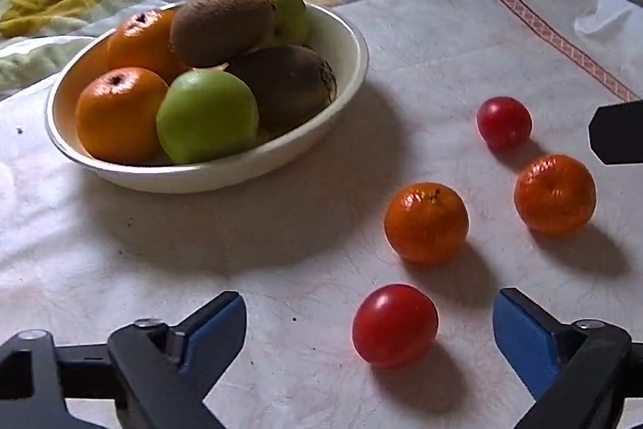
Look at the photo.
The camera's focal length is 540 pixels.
On which side should I place a label so it stays clear of the kiwi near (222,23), right or left?
right

With pixel rows counted downward from the top edge, which has the smaller row number, the small red tomato near (397,320) or the kiwi?
the kiwi

A hand reaching in from which edge of the photo is less likely to knock the kiwi, left or right?
right

If the kiwi gets picked up only if it is not closer to the camera than the small red tomato near (397,320), does the kiwi get picked up?
yes

Stretching a string straight from the camera to each, which of the kiwi or the small red tomato near (397,320) needs more string?
the kiwi

